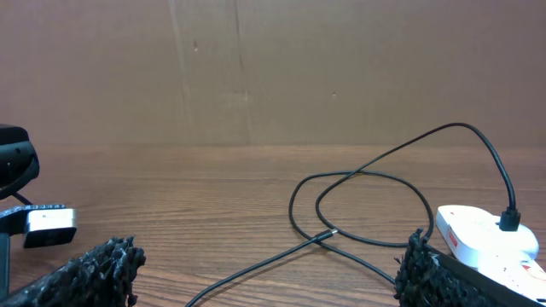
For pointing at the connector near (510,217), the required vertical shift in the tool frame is down.
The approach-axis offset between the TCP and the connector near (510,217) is 14.3 centimetres.
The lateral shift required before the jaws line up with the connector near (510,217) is 22.9 centimetres to the right.
